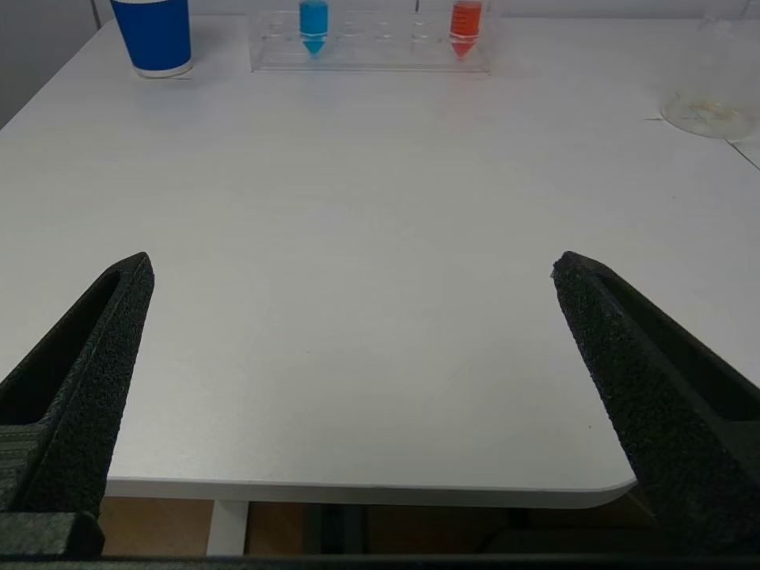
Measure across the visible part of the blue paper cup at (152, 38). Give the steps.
Physical size ≈ 6.2 cm
Edge pixels: (123, 38), (190, 38)
Size in the image = 190 - 123 = 67 px
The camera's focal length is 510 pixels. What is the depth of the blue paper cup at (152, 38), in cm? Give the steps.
Depth = focal length · physical size / size in the image = 510 · 6.2 / 67 = 47.2 cm
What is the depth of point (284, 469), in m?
0.219
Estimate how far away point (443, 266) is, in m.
0.308
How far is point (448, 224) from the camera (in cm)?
33.6
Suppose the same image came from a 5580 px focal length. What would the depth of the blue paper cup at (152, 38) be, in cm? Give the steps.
Depth = focal length · physical size / size in the image = 5580 · 6.2 / 67 = 516.4 cm
